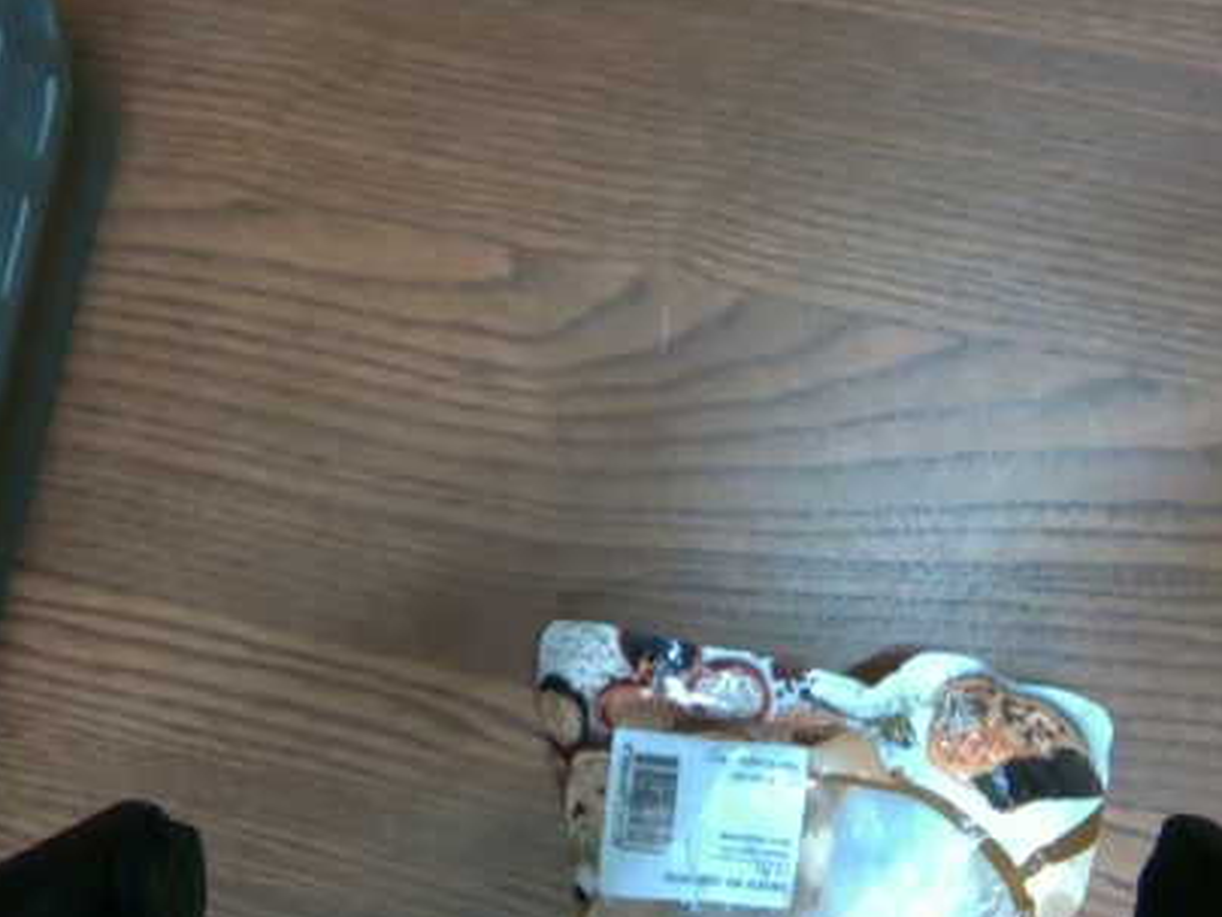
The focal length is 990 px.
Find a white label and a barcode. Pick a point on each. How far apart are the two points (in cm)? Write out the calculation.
White label: at (703, 794), depth ≈ 24.2 cm
Barcode: at (648, 767), depth ≈ 24.5 cm
Offset in the image plane ≈ 1.5 cm
Depth offset = 24.5 − 24.2 = 0.3 cm
Total distance = √(offset in the image plane² + depth offset²) = √(1.5² + 0.3²) = 1.5 cm
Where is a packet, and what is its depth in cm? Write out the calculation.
Pixel: (830, 827)
Edges: (573, 839), (1096, 839)
Apparent span = 1096 − 573 = 523 px
Actual span ≈ 13.2 cm
Depth = focal length × actual span ÷ apparent span = 990 × 13.2 ÷ 523 = 25.0 cm
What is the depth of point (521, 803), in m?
0.277
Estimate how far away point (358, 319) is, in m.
0.288
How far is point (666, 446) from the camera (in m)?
0.282
